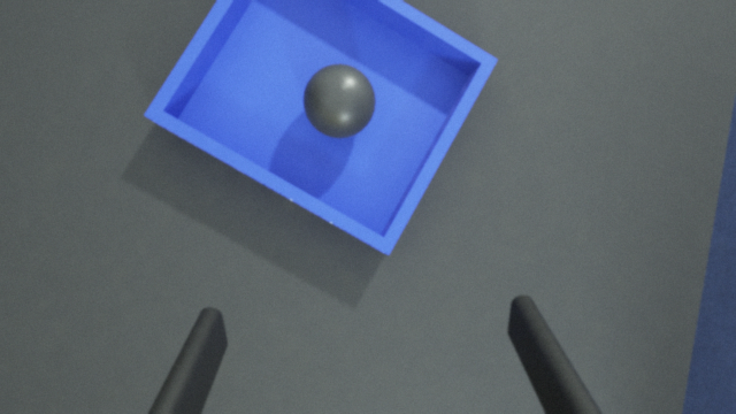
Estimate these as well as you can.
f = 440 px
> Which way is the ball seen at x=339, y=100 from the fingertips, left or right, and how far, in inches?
0.5 inches left
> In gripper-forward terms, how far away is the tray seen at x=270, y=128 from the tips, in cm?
roughly 18.1 centimeters
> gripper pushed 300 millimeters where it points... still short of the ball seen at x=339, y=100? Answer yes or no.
no
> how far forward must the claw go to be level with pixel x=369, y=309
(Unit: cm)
roughly 13.6 centimeters
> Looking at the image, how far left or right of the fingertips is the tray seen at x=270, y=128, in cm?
5.6 centimeters left
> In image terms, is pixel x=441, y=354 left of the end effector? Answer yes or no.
no
